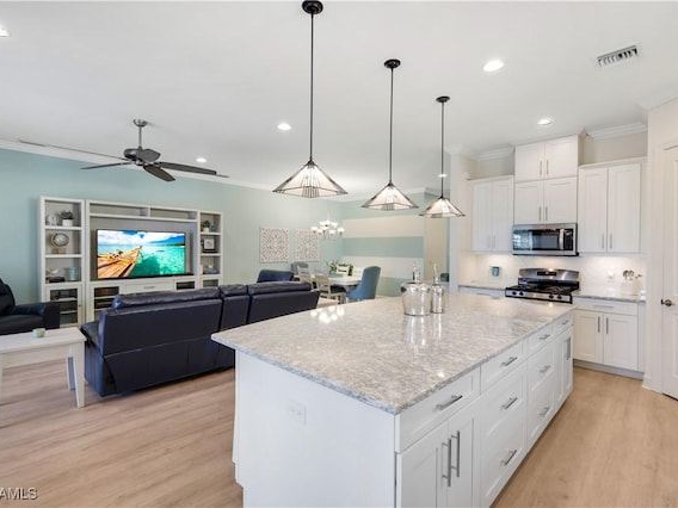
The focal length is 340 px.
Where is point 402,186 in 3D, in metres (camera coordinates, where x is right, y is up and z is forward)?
(1.44, 1.53, 7.75)

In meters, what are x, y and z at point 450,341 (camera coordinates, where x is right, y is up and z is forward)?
(0.58, -0.45, 1.78)

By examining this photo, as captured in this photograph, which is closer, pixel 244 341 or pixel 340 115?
pixel 244 341

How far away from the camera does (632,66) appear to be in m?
2.66

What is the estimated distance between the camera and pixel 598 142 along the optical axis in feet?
13.8

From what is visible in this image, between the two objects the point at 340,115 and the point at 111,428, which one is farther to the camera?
the point at 340,115

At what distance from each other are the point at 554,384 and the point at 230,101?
3728 mm

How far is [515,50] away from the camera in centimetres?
243

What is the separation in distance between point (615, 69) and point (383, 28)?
6.43 feet

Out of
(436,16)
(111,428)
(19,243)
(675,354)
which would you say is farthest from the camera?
(19,243)

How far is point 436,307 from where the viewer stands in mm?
2521

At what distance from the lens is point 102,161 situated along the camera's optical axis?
5.50 metres

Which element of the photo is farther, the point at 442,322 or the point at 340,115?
the point at 340,115

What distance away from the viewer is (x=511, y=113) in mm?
3581

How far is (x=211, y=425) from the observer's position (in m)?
2.61

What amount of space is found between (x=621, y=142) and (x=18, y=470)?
6196 millimetres

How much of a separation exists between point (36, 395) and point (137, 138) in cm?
315

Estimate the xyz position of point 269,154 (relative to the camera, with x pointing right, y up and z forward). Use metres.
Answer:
(-1.06, 1.52, 5.21)

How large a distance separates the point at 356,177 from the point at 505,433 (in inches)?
217

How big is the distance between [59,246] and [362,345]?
5.49m

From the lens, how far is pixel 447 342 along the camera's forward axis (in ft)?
5.76

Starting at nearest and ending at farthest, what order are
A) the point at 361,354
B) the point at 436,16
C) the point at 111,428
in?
the point at 361,354
the point at 436,16
the point at 111,428

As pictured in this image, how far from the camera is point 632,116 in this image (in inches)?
143
